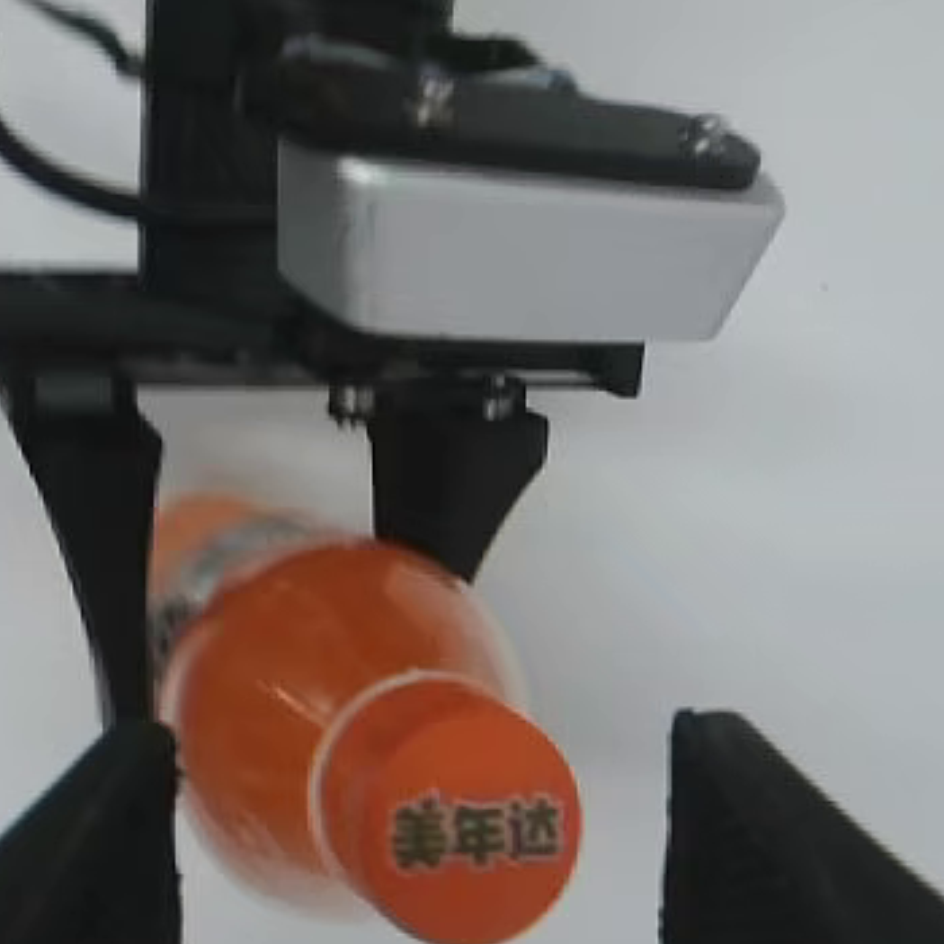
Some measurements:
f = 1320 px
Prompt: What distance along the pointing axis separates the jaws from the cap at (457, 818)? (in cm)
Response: That'd be 3.3 centimeters.

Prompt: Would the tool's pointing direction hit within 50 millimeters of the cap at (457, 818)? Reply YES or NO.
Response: YES

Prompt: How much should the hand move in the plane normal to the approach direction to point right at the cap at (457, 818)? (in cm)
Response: Shift 0.3 centimeters to the right and 2.4 centimeters down.

